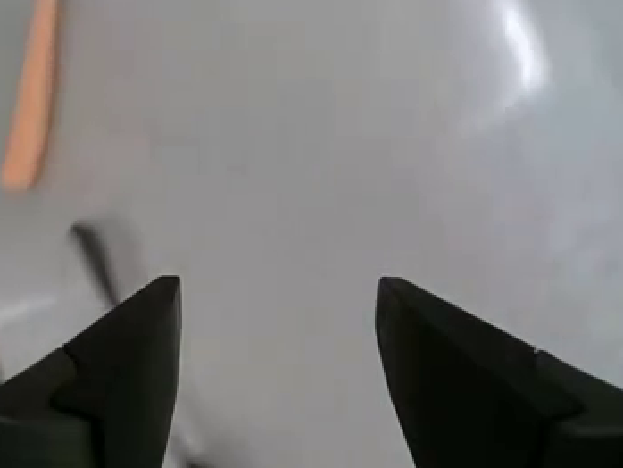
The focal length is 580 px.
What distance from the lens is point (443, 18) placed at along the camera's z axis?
0.868 feet

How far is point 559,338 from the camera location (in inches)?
10.25

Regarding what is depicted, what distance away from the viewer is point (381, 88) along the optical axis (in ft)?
0.887

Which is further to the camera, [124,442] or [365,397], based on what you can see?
[365,397]

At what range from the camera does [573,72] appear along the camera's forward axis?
0.840 ft

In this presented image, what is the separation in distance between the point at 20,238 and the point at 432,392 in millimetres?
282

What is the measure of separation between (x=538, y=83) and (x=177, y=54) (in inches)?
6.61

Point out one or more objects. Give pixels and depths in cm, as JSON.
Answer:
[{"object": "dark fork", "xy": [102, 265], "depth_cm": 29.6}]

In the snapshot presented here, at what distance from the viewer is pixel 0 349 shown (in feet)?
1.014

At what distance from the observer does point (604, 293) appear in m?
0.257

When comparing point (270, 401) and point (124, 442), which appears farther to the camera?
point (270, 401)

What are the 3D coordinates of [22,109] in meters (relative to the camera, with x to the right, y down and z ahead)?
(-0.158, -0.068, 0.295)

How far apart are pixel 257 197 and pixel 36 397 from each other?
0.225m

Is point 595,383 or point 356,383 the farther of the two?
point 356,383

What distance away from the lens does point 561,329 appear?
0.854ft

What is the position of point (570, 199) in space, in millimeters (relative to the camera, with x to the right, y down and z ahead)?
(106, -15, 258)

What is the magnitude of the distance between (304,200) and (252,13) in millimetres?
96

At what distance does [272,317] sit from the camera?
0.927 ft
